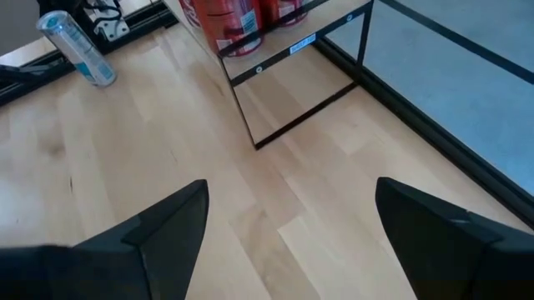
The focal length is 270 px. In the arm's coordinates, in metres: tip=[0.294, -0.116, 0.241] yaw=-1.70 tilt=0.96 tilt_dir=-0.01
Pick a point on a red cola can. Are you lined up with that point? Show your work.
Red cola can: at (229, 17)
Spot straight below the gripper: (310, 282)
Offset right in the picture ≈ -0.051 m
Offset up in the picture ≈ 0.201 m
Picture right, in the arm's axes = (cos(yaw), sin(yaw)) = (cos(-1.70), sin(-1.70)) = (-0.129, -0.992)
Picture up, in the arm's axes = (-sin(yaw), cos(yaw)) = (0.992, -0.129)
Move = offset right × picture right + offset up × picture up = -0.051 × (-0.129, -0.992) + 0.201 × (0.992, -0.129) = (0.206, 0.025) m
Goal = tip + move = (0.294, -0.116) + (0.206, 0.025) = (0.500, -0.091) m
Length of the move = √(0.206² + 0.025²) = 0.208 m
Lined up (within 0.02 m)? 0.208 ≥ 0.02, so no
